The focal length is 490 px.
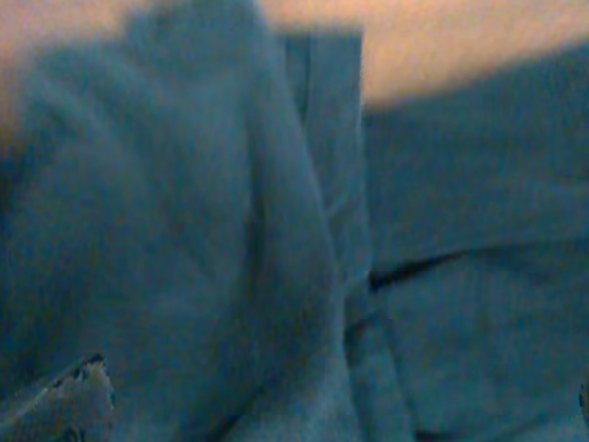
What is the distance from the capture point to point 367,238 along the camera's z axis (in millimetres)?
196

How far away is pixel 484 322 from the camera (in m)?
0.185

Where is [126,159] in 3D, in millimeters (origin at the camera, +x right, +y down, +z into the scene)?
(-68, -26, 209)

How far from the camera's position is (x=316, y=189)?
0.202 metres

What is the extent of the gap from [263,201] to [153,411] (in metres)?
0.087

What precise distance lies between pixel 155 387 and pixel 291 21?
166mm

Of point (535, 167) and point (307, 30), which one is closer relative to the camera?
point (535, 167)

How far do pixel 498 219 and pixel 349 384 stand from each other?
3.54 inches

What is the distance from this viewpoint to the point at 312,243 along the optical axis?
19.6 cm

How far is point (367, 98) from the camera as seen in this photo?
0.213 m

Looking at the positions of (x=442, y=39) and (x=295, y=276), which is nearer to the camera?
(x=295, y=276)

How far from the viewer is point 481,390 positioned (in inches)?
7.00

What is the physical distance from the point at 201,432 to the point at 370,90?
0.154m

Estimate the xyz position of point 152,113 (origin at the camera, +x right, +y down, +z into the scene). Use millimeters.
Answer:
(-60, -46, 215)

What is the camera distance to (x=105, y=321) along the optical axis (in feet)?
0.630

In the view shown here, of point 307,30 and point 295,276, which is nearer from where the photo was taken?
point 295,276

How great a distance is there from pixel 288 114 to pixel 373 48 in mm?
52

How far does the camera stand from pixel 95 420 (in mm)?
95

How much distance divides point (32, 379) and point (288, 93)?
149 mm

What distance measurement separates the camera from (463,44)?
8.63 inches

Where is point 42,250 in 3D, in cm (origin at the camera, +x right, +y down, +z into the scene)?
(-9.6, 1.1, 20.0)
